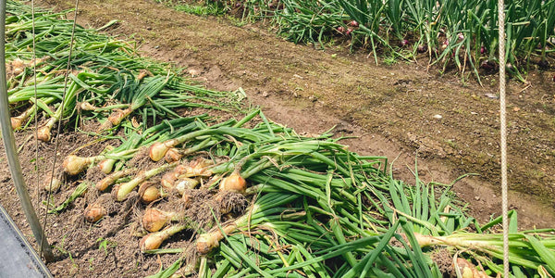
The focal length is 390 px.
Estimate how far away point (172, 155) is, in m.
1.996
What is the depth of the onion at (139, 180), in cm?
191.9
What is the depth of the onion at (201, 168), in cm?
190.3
